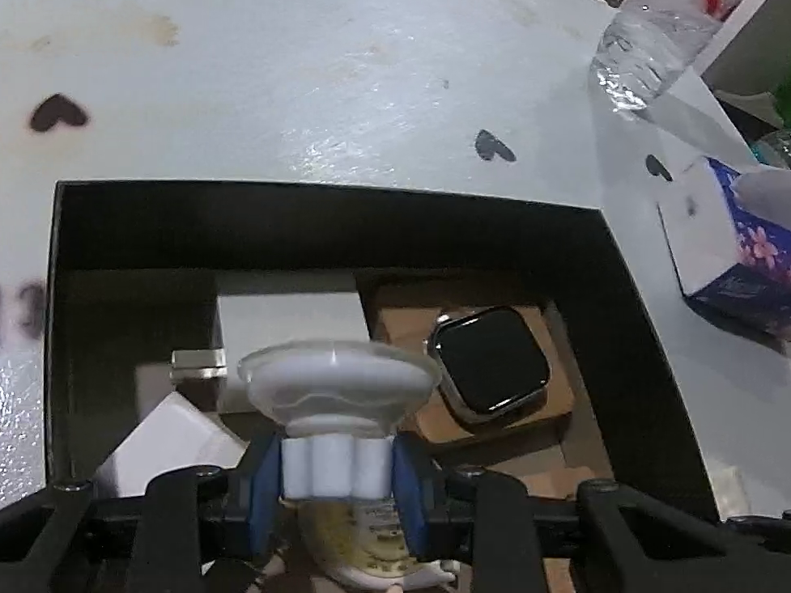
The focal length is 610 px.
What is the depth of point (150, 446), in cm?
16.3
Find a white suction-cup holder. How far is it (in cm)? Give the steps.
Position in the image: (336, 399)
Edges: (337, 498), (339, 341)
Apparent size = √((339 - 337)² + (498 - 341)²) = 157 px
True size ≈ 3.7 cm
Distance from the camera = focal length · true size / apparent size = 610 · 3.7 / 157 = 14.4 cm
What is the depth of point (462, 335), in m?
0.21
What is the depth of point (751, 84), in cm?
140.7
